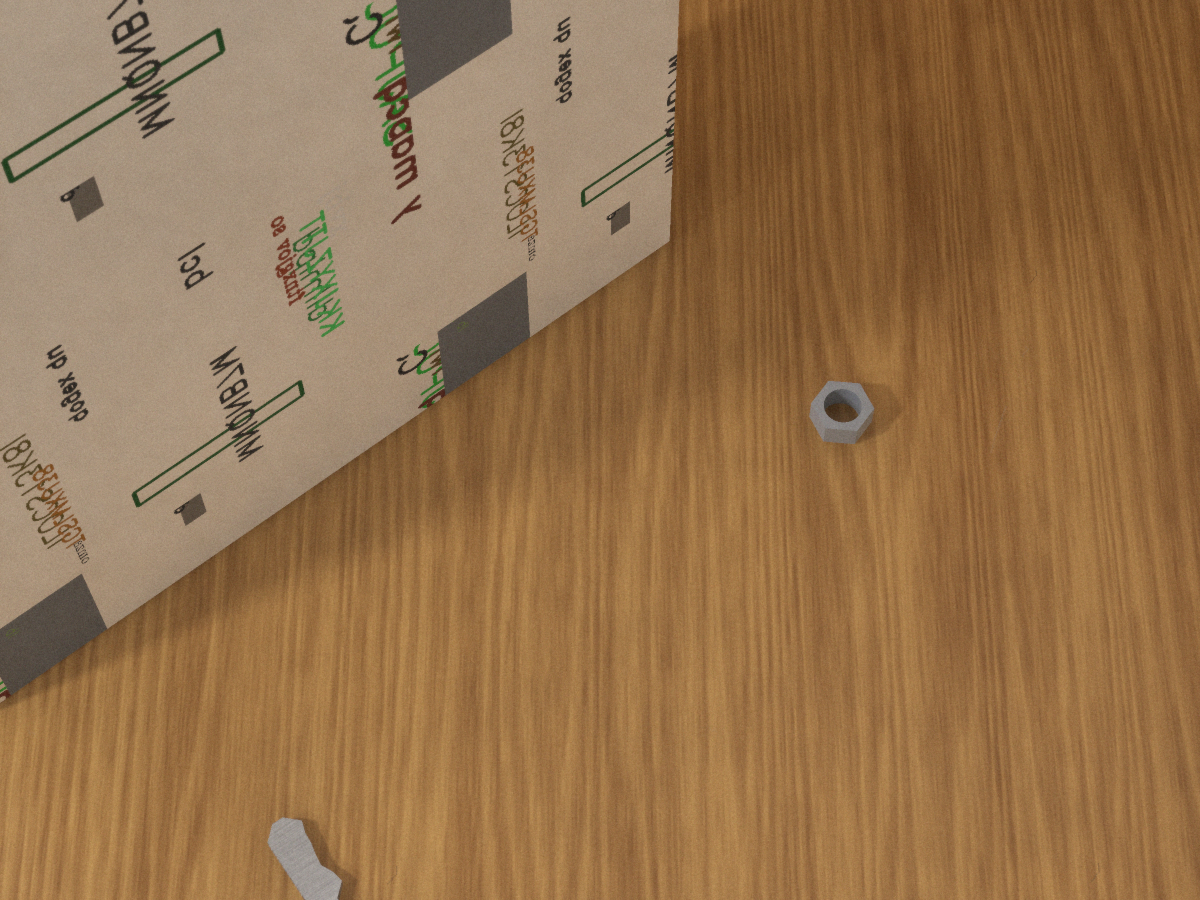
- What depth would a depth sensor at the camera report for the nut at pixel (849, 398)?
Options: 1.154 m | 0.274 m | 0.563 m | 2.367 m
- 0.563 m
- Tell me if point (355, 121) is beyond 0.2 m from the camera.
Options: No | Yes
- Yes
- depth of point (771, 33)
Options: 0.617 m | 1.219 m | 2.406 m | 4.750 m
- 0.617 m
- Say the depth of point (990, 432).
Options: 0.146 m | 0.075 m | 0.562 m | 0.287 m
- 0.562 m
